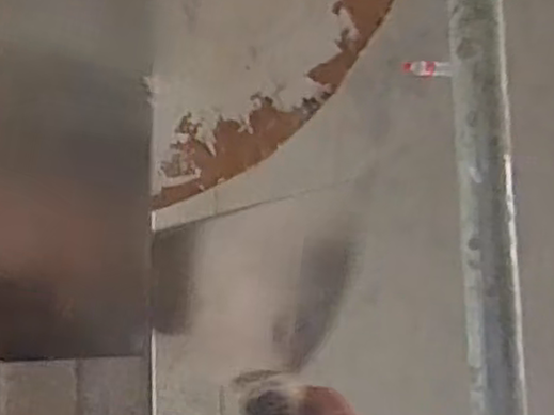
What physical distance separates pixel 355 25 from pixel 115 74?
11.21 inches

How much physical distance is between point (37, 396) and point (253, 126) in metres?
0.234

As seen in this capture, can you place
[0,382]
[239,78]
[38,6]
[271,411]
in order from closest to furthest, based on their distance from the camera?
[38,6], [271,411], [0,382], [239,78]

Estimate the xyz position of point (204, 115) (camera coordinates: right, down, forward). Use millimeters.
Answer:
(-50, -64, 516)

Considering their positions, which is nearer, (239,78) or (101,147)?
(101,147)

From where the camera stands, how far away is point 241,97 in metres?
0.523

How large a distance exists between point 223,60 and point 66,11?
23.3 centimetres

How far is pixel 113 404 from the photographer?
496 mm

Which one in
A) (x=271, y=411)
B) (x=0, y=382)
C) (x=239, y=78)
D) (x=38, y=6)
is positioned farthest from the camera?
(x=239, y=78)

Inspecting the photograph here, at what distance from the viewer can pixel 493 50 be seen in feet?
2.350

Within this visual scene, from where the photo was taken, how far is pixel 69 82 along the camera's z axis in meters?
0.302

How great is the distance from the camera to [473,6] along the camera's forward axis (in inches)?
28.45

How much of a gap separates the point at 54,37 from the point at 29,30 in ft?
0.036

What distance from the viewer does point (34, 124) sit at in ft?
0.987

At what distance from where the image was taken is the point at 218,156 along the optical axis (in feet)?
1.692

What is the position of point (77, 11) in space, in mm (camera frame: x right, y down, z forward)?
(-82, -82, 297)

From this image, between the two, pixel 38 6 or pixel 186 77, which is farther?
pixel 186 77

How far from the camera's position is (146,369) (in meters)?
0.505

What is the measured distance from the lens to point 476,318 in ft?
2.343

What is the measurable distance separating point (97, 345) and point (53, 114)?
101 mm

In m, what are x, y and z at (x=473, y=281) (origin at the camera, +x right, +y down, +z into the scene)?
(0.176, 0.066, 0.719)

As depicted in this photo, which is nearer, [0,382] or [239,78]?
[0,382]
